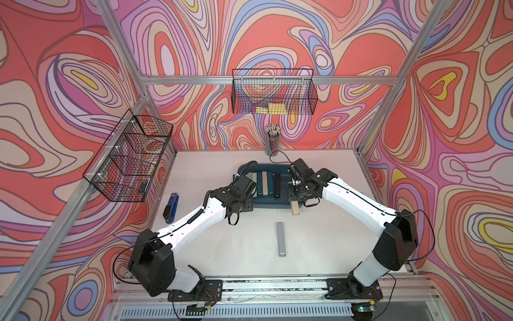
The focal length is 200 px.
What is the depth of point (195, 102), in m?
1.018
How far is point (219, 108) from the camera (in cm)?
104.6
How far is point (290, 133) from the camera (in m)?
1.182
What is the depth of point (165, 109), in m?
1.030
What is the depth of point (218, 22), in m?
0.765
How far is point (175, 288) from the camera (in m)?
0.539
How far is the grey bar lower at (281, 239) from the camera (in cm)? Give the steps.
Endpoints: (280, 222), (282, 256)
Real size ≈ 14.1 cm
Apparent size = √((282 − 280)² + (256 − 222)²) = 34 px
Depth = focal length × real size ÷ apparent size = 200 × 14.1 ÷ 34 = 82.9 cm
